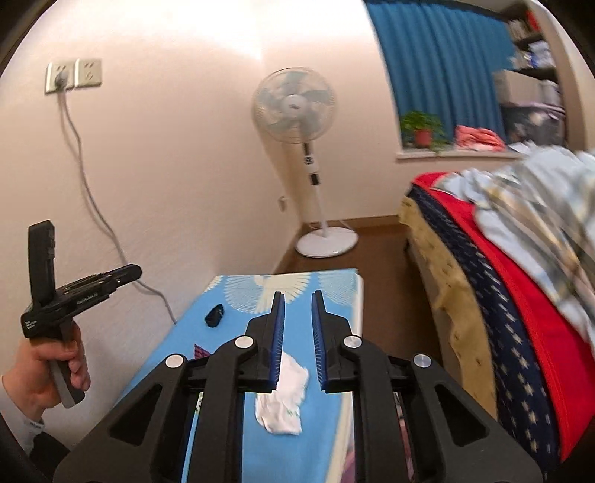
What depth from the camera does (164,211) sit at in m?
0.54

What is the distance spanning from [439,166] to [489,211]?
3.644 ft

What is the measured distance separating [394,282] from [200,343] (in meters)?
0.90

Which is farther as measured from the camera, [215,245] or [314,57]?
[314,57]

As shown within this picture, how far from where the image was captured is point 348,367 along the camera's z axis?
0.224 ft

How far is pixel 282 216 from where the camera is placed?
1.36m

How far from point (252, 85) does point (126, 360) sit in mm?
1369

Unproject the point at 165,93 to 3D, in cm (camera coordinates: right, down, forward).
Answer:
(-40.1, -45.7, 49.6)

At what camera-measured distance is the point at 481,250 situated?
0.34 meters

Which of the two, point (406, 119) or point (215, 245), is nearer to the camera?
point (215, 245)

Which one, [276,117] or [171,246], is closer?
[171,246]

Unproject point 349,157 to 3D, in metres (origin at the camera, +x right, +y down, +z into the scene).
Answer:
(0.339, -0.561, 1.384)

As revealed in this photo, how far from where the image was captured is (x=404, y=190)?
140.4 cm

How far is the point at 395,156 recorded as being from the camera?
4.310 ft

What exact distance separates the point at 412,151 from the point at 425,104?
72.6 cm

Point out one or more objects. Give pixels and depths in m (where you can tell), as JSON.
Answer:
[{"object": "crumpled white tissue", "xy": [284, 395], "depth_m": 0.304}, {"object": "grey cable", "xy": [93, 200]}]

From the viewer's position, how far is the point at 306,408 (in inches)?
11.62

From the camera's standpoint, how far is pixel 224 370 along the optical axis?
60mm
